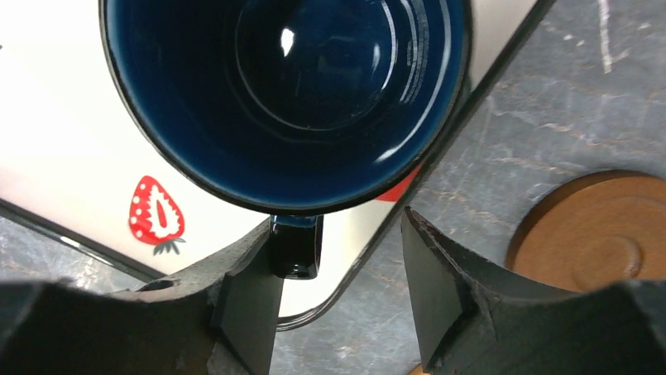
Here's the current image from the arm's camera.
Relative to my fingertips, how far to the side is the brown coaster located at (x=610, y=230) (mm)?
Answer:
right by 145 mm
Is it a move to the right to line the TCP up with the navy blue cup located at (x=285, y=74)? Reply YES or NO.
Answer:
NO
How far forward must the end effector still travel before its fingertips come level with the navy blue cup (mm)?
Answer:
about 36 mm
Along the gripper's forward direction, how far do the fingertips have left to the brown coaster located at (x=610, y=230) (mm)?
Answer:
about 19 mm
